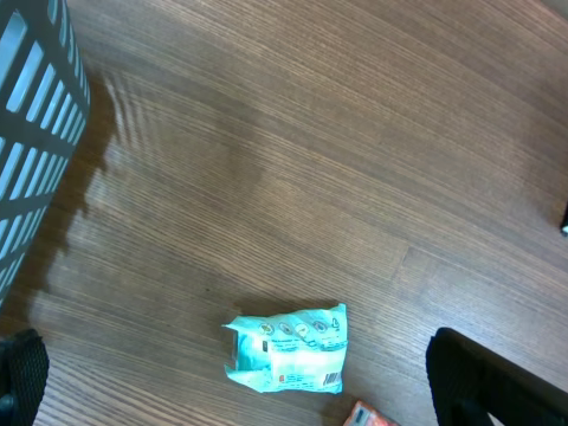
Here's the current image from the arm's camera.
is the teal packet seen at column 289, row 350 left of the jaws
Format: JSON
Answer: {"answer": false}
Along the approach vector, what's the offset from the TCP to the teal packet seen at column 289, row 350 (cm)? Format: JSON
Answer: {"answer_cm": 16.3}
